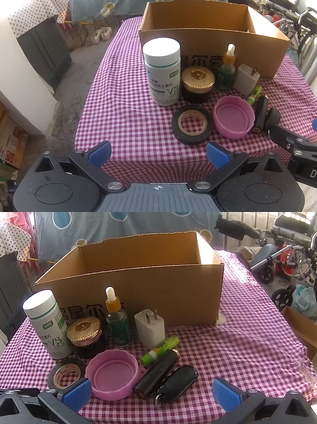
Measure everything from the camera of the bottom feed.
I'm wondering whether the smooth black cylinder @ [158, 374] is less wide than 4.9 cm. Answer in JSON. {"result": true}
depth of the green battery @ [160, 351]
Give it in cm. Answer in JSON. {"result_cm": 25.2}
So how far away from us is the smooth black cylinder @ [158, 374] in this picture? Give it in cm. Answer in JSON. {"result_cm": 21.8}
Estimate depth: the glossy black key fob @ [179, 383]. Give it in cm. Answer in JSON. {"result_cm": 21.2}
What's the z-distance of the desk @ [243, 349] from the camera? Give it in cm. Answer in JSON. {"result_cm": 25.4}
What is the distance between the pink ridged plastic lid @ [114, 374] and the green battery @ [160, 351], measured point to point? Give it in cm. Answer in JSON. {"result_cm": 6.9}
